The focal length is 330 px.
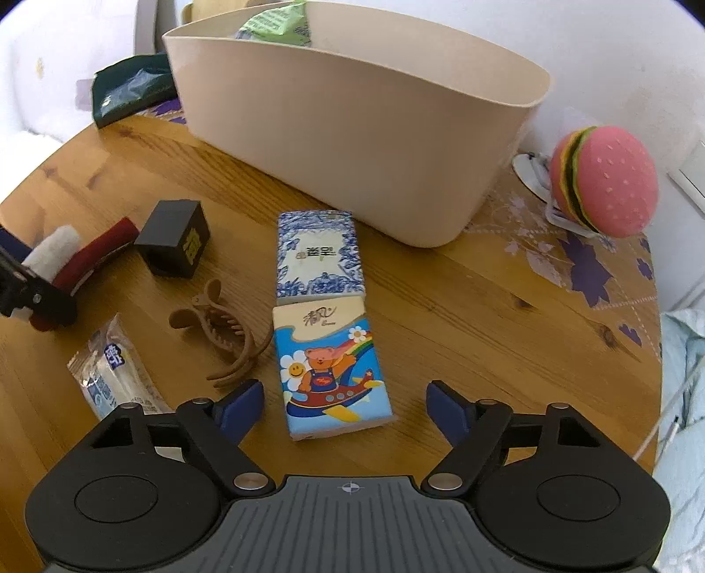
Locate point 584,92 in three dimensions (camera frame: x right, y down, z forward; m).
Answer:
(0.247, -0.233, 0.231)

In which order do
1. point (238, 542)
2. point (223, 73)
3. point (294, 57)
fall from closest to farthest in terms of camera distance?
1. point (238, 542)
2. point (294, 57)
3. point (223, 73)

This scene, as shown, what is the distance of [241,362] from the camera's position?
0.503ft

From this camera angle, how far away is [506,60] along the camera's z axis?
0.700ft

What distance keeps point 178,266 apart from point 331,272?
0.313 feet

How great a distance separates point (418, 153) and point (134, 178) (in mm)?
260

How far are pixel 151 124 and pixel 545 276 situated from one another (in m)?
0.44

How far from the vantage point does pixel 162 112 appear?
30.7 cm

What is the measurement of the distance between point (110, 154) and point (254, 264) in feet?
0.85

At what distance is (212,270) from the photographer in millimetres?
198

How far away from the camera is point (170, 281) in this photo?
0.19m

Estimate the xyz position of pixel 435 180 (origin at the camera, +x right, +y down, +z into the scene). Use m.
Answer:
(0.041, -0.066, 0.156)

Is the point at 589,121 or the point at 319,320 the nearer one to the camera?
the point at 319,320

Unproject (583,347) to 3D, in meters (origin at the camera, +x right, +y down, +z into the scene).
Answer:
(0.168, 0.028, 0.199)

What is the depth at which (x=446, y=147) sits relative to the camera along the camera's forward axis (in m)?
0.14

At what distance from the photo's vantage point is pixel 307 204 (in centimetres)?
23.3

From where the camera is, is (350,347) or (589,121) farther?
(589,121)

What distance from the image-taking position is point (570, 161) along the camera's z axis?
7.73 inches

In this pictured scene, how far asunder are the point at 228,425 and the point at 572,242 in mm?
307

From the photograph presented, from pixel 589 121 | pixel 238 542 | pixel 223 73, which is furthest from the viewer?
pixel 589 121

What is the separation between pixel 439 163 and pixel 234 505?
0.16 meters

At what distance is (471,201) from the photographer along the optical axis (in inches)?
6.92

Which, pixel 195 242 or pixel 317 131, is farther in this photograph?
pixel 195 242
